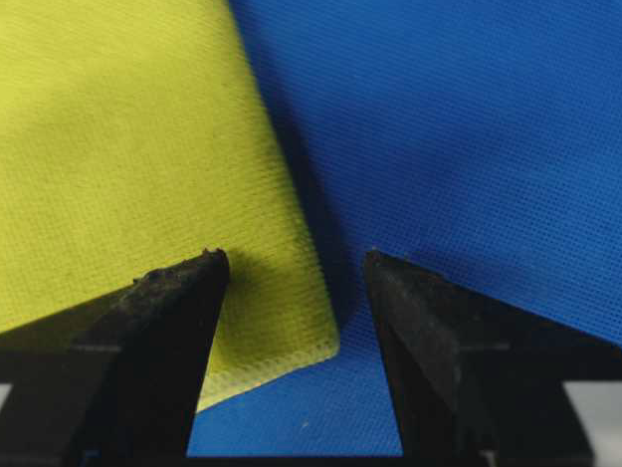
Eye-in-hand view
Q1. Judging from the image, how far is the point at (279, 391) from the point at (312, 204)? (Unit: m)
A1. 0.050m

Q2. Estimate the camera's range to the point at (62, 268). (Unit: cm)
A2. 17.2cm

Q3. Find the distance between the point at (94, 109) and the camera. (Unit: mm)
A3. 167mm

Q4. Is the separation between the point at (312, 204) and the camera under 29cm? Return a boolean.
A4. True

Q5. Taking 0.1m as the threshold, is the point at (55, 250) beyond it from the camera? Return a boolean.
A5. True

